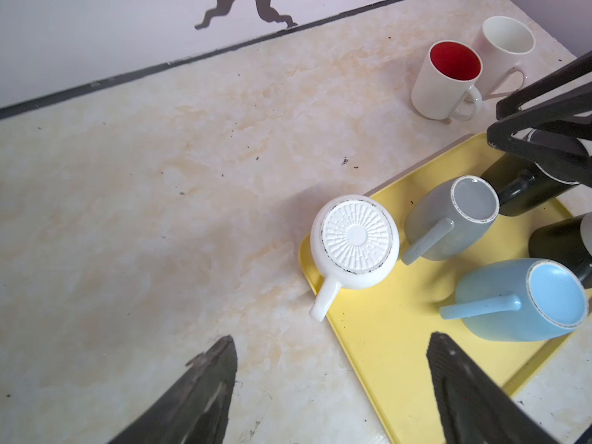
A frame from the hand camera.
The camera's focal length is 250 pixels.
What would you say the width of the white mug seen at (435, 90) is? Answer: 8.3 cm
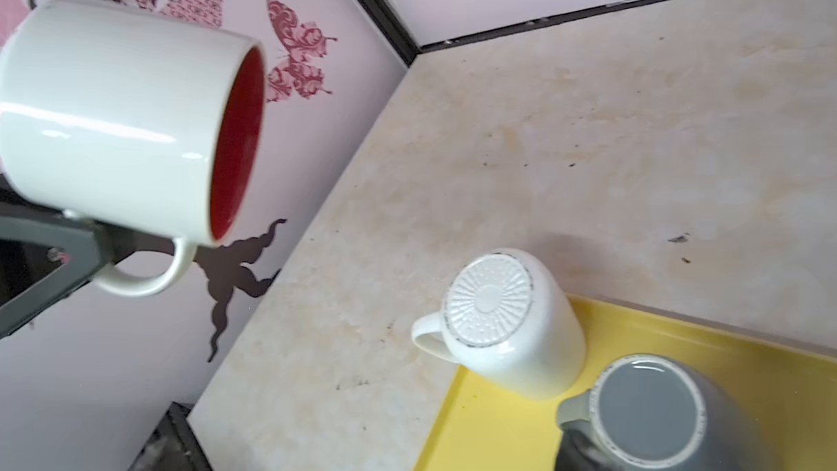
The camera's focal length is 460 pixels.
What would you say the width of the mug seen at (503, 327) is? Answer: 11.2 cm
